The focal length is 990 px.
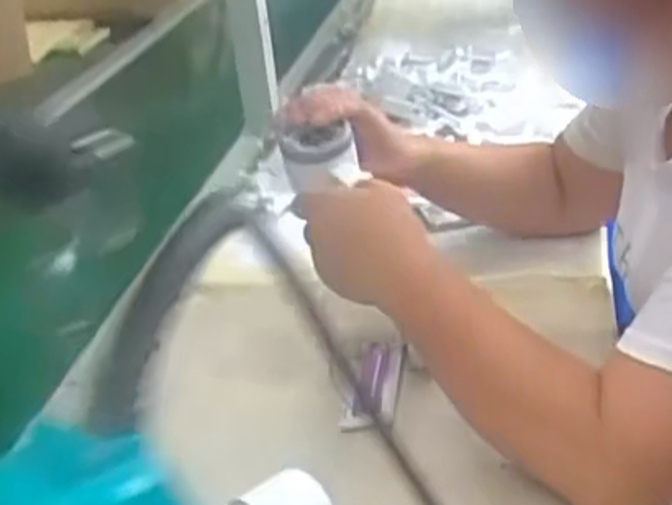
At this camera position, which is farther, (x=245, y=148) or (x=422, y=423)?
(x=245, y=148)

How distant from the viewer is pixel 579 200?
1002mm

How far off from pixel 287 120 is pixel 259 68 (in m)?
0.53

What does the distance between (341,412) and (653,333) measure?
248 mm

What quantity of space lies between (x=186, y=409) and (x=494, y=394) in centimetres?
25.5

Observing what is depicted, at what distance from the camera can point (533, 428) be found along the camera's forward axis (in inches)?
24.81

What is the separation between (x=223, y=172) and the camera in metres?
1.30

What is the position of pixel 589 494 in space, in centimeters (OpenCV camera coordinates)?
(16.0, 15.3, 61.0)

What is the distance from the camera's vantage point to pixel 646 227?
2.400 feet

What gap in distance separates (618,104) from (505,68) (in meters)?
0.84

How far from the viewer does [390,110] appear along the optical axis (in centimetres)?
118.5

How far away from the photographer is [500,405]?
639 millimetres

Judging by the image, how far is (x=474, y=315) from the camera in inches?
25.65

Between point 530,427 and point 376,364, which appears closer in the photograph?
point 530,427

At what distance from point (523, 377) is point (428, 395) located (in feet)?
0.44

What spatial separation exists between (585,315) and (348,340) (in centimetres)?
23.0

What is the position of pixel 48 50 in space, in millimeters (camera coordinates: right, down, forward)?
(-532, -377, 1936)

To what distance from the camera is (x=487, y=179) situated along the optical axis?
0.94m

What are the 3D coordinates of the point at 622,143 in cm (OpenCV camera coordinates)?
(26.4, -10.1, 89.8)

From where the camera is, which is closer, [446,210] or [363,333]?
[363,333]

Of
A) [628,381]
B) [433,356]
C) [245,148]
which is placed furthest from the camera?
[245,148]

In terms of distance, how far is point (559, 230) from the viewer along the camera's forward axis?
101.2 cm

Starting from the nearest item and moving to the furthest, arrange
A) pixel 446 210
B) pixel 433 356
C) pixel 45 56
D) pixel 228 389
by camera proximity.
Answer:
pixel 433 356
pixel 228 389
pixel 446 210
pixel 45 56
